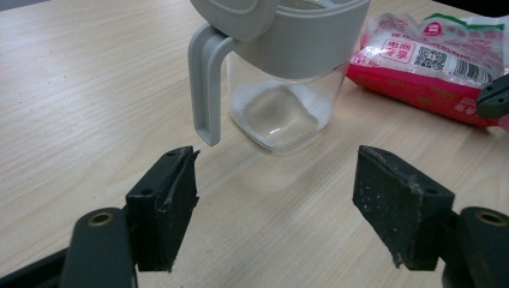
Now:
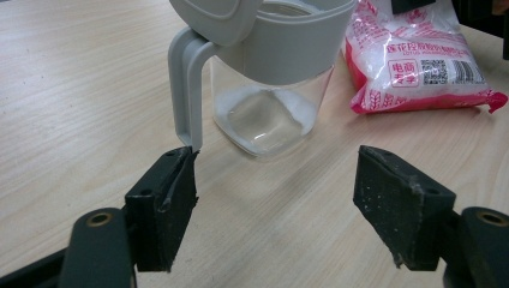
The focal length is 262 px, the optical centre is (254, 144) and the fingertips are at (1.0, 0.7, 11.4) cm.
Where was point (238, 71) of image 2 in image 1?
[255, 66]
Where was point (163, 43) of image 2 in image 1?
[179, 42]
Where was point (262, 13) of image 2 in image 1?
[281, 8]
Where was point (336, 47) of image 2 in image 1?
[353, 41]
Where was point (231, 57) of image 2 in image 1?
[248, 52]
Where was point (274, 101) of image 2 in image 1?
[290, 96]
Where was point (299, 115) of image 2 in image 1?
[315, 110]
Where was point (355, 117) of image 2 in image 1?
[370, 112]
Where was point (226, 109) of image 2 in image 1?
[242, 105]
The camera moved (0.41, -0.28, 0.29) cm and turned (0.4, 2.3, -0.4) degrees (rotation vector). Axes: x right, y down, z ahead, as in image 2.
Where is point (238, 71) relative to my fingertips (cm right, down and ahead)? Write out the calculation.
Match in image 1: (255, 66)
Lens distortion: small
Corrected for the turn = (255, 66) rotated by (-0.4, -2.3, 0.4) degrees = (245, 68)
Shift in x = 245 - 238 = 7 px, too small to triangulate
Depth: about 14.8 cm
Right of the camera = (x - centre x) * depth / focal length = (238 - 254) * 14.8 / 262 = -0.9 cm
Down from the camera = (y - centre y) * depth / focal length = (71 - 144) * 14.8 / 262 = -4.1 cm
From the fingertips = (right, down, depth) - fingertips = (-0.9, -4.1, 14.8) - (1.0, 0.7, 11.4) = (-1.9, -4.8, 3.4) cm
Would the fingertips close on that exact spot? no
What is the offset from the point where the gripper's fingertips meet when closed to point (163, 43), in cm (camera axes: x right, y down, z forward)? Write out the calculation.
Match in image 1: (179, 42)
Lens distortion: small
Corrected for the turn = (179, 42) rotated by (-0.4, -2.3, 0.4) degrees = (168, 42)
Shift in x = 168 - 163 = 5 px, too small to triangulate
Depth: about 29.7 cm
Right of the camera = (x - centre x) * depth / focal length = (163 - 254) * 29.7 / 262 = -10.3 cm
Down from the camera = (y - centre y) * depth / focal length = (43 - 144) * 29.7 / 262 = -11.4 cm
From the fingertips = (right, down, depth) - fingertips = (-10.3, -11.4, 29.7) - (1.0, 0.7, 11.4) = (-11.3, -12.1, 18.3) cm
Would the fingertips close on that exact spot? no
